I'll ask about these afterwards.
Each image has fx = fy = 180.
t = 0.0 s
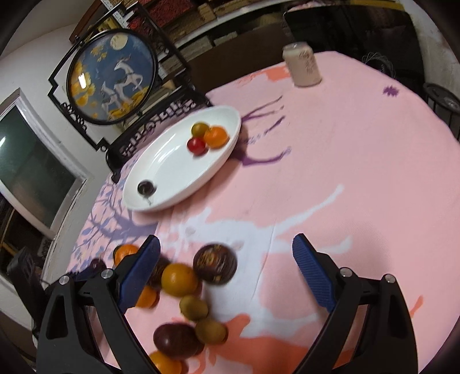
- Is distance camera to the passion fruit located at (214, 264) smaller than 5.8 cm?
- no
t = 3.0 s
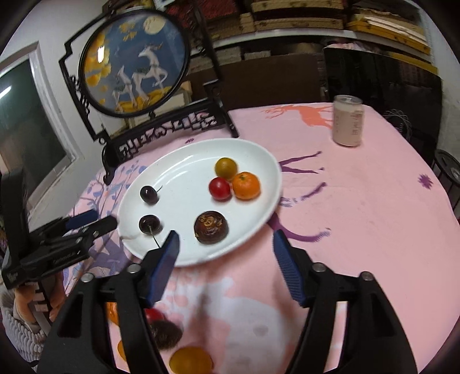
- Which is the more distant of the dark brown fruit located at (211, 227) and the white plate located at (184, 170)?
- the white plate
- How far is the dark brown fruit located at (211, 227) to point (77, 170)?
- approx. 132.8 cm
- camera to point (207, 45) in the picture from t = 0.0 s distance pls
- approx. 87.3 cm
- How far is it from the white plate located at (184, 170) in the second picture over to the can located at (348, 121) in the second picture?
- approx. 31.9 cm
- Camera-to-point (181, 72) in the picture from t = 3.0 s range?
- approx. 35.6 cm
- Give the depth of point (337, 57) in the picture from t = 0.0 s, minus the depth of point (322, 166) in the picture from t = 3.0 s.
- 6.9 cm
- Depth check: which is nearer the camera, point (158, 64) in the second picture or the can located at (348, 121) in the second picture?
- the can located at (348, 121) in the second picture
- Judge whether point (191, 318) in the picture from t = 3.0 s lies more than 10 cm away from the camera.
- yes
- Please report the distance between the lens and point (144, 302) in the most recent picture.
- approx. 5.5 cm
